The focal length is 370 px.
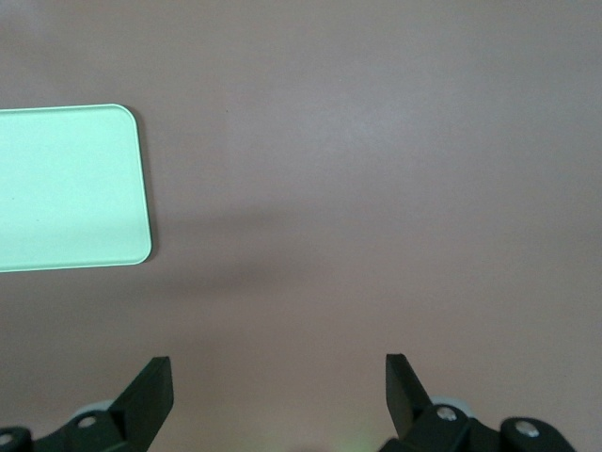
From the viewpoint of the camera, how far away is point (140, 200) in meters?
0.61

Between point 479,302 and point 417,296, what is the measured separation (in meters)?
0.12

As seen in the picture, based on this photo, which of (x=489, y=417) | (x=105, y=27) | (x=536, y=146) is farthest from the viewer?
(x=489, y=417)

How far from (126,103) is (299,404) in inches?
24.22

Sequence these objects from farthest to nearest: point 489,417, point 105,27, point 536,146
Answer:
point 489,417 > point 536,146 > point 105,27

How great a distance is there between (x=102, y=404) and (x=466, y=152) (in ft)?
2.64

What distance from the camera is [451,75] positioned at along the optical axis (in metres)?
0.59

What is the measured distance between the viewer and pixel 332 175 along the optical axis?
0.61m

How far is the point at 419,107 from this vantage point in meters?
0.59

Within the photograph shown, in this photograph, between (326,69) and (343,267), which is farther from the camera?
(343,267)

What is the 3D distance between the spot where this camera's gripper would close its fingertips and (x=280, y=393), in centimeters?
58.0

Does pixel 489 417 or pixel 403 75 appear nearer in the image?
pixel 403 75

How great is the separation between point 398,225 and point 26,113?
640mm

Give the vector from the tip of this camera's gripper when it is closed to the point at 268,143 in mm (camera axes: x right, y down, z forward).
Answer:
(-47, -198, 439)

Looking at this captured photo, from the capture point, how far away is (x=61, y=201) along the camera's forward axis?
2.000ft

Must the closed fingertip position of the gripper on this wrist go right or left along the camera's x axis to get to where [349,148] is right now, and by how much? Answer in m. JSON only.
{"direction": "right", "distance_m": 0.087}

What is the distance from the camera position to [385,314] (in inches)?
25.96

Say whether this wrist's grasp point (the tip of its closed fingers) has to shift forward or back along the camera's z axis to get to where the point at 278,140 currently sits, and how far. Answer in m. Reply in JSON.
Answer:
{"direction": "forward", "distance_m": 0.438}

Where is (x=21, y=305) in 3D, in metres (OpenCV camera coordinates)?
(-0.505, 0.140, 0.645)

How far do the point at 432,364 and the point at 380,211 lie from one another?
12.19 inches

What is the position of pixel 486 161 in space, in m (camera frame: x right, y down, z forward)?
(0.310, -0.112, 0.612)

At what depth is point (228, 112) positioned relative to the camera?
59.2cm

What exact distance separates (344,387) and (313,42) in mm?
608

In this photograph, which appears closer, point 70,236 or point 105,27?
point 105,27

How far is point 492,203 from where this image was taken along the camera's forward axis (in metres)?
0.63

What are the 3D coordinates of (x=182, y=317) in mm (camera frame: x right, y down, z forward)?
(-217, 163, 655)

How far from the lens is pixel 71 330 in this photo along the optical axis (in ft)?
2.15
